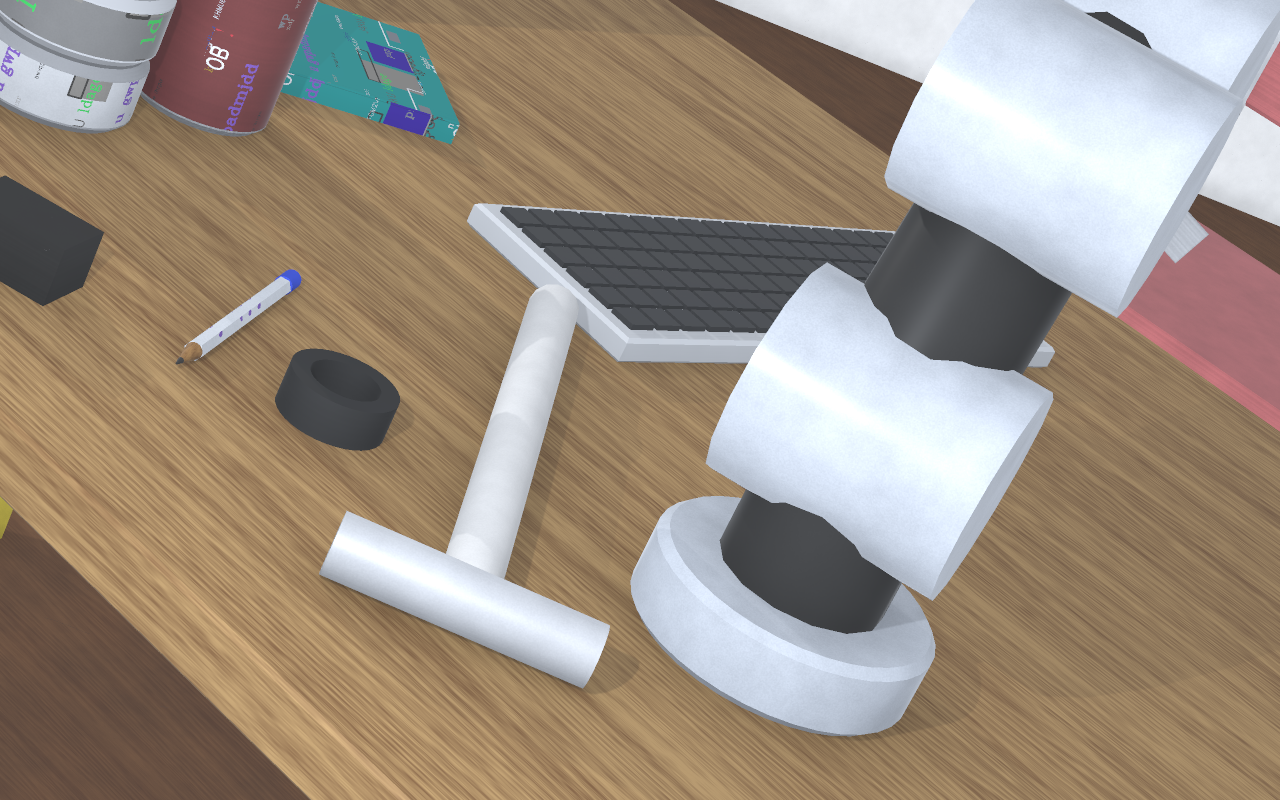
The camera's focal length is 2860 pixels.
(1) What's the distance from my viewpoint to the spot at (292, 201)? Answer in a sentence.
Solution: The spot at (292, 201) sits 139 centimeters from the camera.
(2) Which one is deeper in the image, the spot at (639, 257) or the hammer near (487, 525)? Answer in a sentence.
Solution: Checking the hammer near (487, 525) against the spot at (639, 257), the farther from the camera turns out to be the spot at (639, 257).
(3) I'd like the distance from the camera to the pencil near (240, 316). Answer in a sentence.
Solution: Relative to the camera, the pencil near (240, 316) sits at a depth of 124 centimeters.
